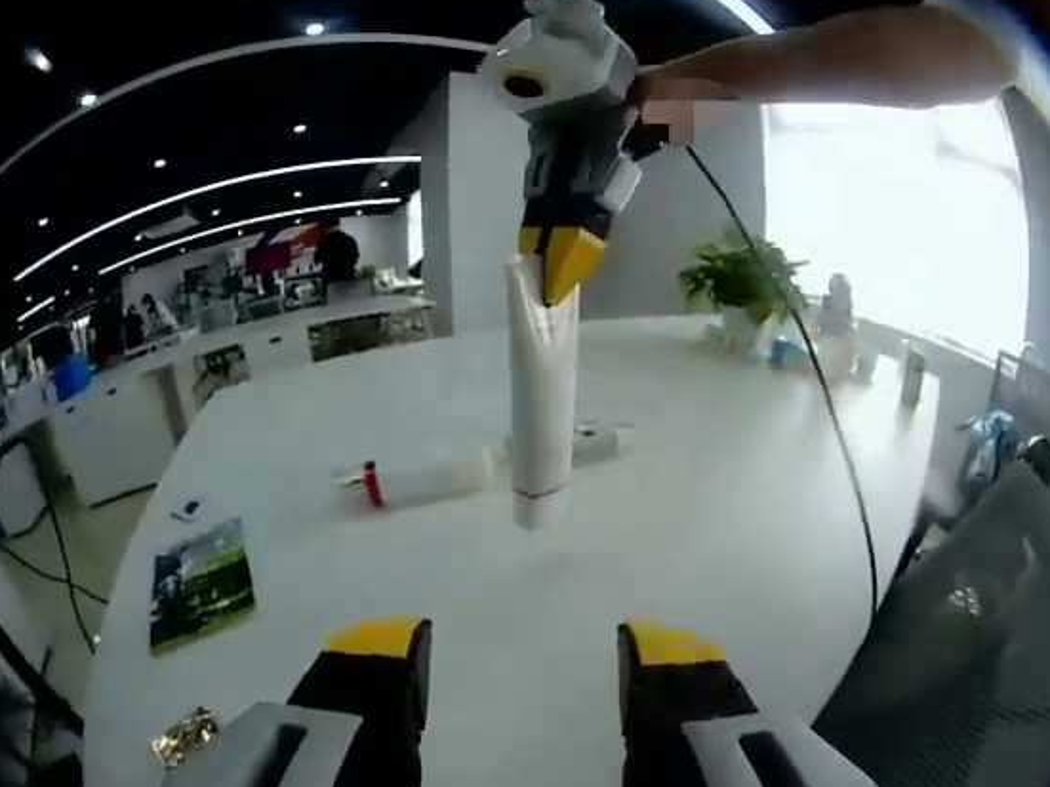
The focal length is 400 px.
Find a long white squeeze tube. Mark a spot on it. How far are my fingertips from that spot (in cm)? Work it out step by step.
Where the fingertips would meet: at (519, 593), depth: about 12.4 cm
Long white squeeze tube: at (544, 332), depth: about 23.1 cm
Ahead = object depth - fingertip depth = 23.1 - 12.4 = 10.7 cm
Right of the fingertips: about 1.2 cm
Down from the fingertips: about -11.3 cm
Total distance = sqrt(ahead^2 + right^2 + down^2) = sqrt(10.7^2 + 1.2^2 + (-11.3)^2) = 15.6 cm
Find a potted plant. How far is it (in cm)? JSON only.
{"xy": [747, 284], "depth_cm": 88.4}
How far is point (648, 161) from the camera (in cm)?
239.7
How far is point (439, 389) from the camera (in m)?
0.725
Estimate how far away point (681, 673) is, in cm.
7.4
